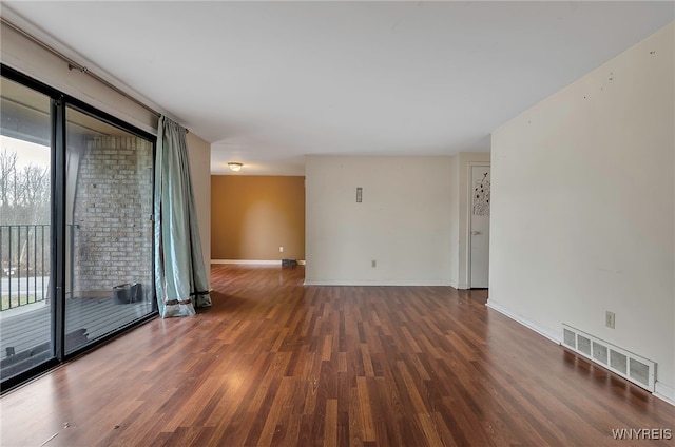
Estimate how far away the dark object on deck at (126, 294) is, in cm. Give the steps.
Edges: (112, 293), (143, 293)
True size ≈ 35.0 cm
Size in pixels = 143 − 112 = 31 px
Focal length ≈ 310 px
Distance = focal length × true size / size in pixels = 310 × 35.0 / 31 = 350.0 cm
